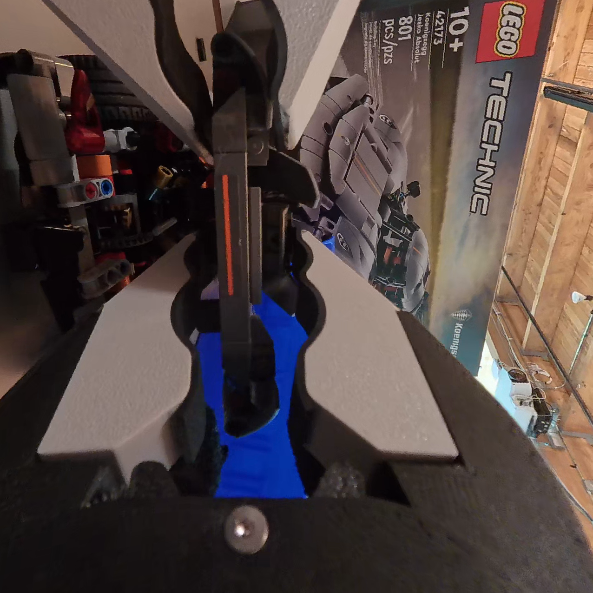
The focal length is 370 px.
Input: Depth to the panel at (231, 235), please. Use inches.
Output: 3.6
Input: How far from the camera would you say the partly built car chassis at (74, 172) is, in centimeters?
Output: 11.7
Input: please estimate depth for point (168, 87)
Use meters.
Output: 0.078
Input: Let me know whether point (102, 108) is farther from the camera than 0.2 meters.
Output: no
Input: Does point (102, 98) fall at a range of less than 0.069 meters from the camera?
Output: no
